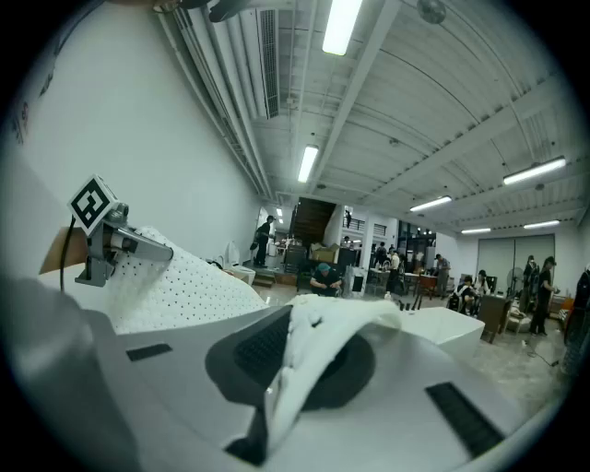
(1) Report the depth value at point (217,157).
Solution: about 1.837 m
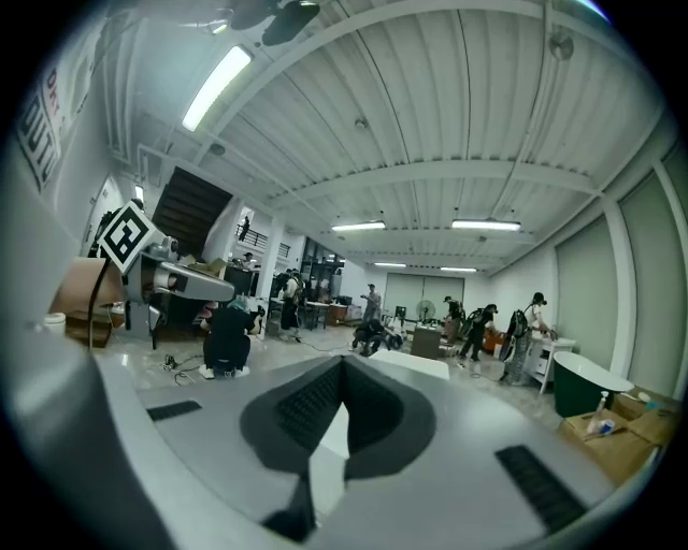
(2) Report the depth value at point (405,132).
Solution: about 1.369 m
